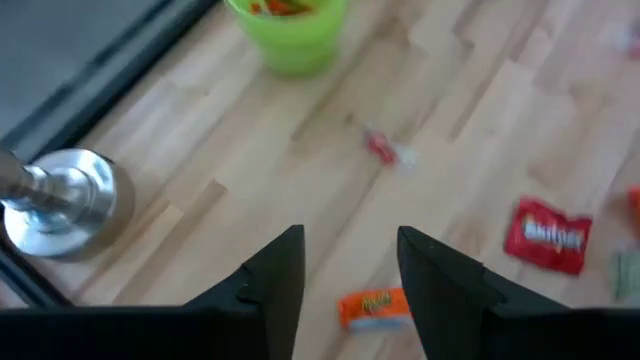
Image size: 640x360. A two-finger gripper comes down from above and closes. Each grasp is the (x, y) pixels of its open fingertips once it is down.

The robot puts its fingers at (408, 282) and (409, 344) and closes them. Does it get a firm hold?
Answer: No

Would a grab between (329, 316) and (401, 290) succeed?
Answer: Yes

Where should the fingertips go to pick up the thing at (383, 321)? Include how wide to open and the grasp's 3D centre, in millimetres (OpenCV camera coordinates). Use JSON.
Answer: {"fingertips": [[365, 281], [374, 338]], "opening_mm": 57, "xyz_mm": [50, 134, 341]}

